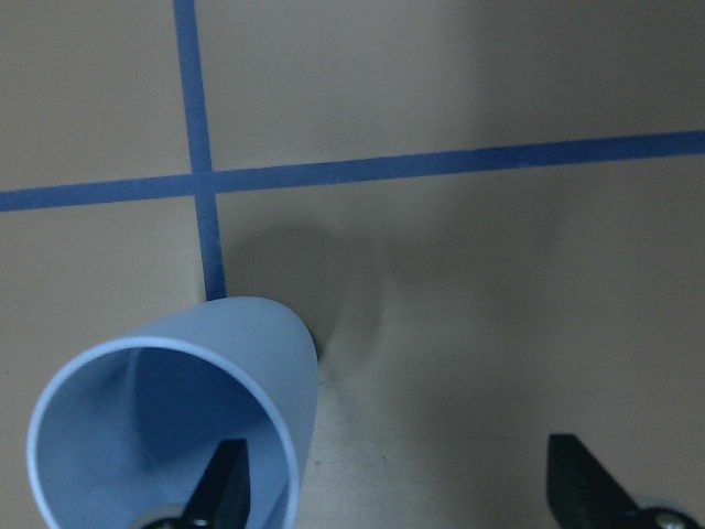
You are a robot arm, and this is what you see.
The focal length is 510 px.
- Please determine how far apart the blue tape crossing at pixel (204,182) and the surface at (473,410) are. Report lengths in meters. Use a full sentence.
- The Euclidean distance from the blue tape crossing at pixel (204,182) to the surface at (473,410) measures 0.165 m.
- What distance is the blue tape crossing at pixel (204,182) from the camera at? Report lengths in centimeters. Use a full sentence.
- The camera is separated from the blue tape crossing at pixel (204,182) by 23.6 cm.
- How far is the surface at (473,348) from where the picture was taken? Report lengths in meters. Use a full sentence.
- From the viewpoint of this photo, the surface at (473,348) is 0.237 m away.
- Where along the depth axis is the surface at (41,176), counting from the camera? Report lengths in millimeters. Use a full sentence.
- Measured from the camera, the surface at (41,176) is 242 mm away.
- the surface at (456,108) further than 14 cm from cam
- Yes
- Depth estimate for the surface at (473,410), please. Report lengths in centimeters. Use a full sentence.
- The surface at (473,410) has a depth from the camera of 24.1 cm.
